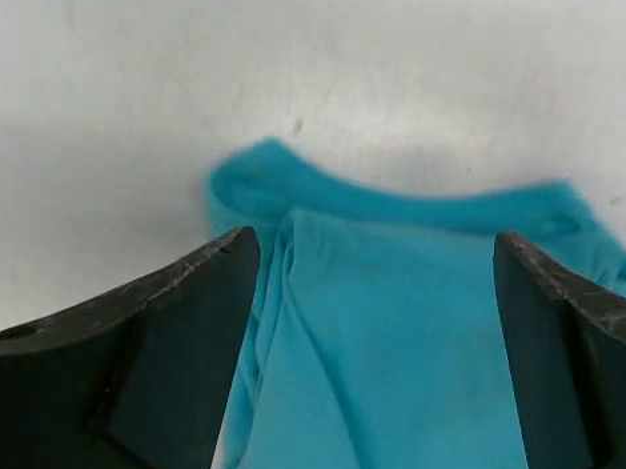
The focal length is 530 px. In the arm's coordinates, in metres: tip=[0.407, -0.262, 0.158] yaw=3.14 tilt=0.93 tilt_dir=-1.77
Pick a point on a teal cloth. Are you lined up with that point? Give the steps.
Teal cloth: at (390, 365)
Where the gripper would land if lowered vertically: (324, 222)
Offset right in the picture ≈ 0.032 m
Offset up in the picture ≈ -0.071 m
Picture right, in the arm's axes = (cos(yaw), sin(yaw)) = (cos(3.14), sin(3.14)) = (-1.000, 0.002)
Picture up, in the arm's axes = (-sin(yaw), cos(yaw)) = (-0.002, -1.000)
Move = offset right × picture right + offset up × picture up = 0.032 × (-1.000, 0.002) + (-0.071) × (-0.002, -1.000) = (-0.032, 0.071) m
Goal = tip + move = (0.407, -0.262) + (-0.032, 0.071) = (0.375, -0.191) m
Length of the move = √((-0.032)² + 0.071²) = 0.078 m
Lined up (within 0.02 m)? 0.078 ≥ 0.02, so no
